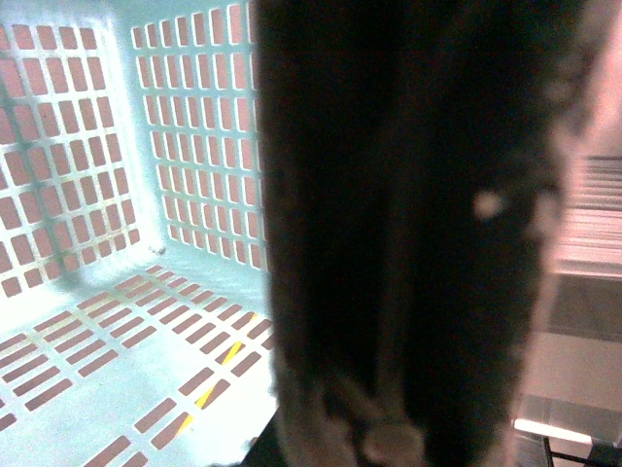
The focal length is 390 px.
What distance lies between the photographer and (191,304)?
0.293 metres

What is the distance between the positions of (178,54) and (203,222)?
0.125 m

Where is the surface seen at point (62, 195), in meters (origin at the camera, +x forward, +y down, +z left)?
(0.280, -0.032, 0.180)

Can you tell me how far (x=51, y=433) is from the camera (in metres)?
0.213

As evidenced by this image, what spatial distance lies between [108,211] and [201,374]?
158 millimetres

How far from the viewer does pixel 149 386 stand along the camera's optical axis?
0.773ft

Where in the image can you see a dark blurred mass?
(408, 234)

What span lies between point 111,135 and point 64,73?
50mm

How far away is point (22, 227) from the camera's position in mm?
265

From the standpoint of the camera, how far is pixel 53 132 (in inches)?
10.44

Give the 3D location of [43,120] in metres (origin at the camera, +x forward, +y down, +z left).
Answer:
(0.258, -0.080, 0.180)

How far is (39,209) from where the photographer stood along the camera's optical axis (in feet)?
0.885

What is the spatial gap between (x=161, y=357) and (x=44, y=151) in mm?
162

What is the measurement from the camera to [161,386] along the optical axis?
23.6 centimetres

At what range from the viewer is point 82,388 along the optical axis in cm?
23.6

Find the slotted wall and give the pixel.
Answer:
(186,127)

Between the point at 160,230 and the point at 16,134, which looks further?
the point at 160,230
